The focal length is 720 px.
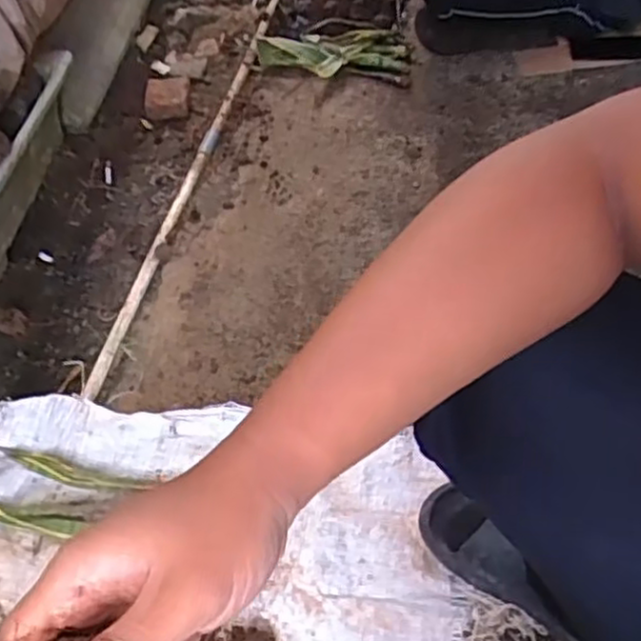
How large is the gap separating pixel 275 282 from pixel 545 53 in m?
0.70

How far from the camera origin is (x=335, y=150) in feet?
4.12

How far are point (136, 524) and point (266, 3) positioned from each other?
1.49m

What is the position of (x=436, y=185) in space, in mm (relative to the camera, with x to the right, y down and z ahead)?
(192, -223, 1181)

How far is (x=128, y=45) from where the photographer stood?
1458 mm

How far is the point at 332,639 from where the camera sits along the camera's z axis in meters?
0.75

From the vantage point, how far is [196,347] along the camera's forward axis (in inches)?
40.15

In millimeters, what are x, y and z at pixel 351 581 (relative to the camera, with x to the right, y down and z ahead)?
(34, 283, 779)

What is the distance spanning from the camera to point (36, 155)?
121.8 cm

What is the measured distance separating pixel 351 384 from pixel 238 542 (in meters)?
0.09

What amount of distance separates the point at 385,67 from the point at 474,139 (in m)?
0.28

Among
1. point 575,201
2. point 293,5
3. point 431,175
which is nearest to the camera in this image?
point 575,201

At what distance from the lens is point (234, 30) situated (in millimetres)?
1501

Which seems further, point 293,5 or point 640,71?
point 293,5

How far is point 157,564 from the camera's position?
0.28 meters

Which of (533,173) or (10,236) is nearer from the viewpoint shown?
(533,173)

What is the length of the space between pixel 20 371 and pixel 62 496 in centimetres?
21.9

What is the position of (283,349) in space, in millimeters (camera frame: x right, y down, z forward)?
(-52, 40, 1002)

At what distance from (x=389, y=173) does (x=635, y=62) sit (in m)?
0.53

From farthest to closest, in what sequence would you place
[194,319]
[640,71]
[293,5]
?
[293,5] > [640,71] > [194,319]

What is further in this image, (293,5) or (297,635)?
(293,5)

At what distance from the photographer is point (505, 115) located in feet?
4.13

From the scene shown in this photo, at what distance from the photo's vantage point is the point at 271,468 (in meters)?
0.32
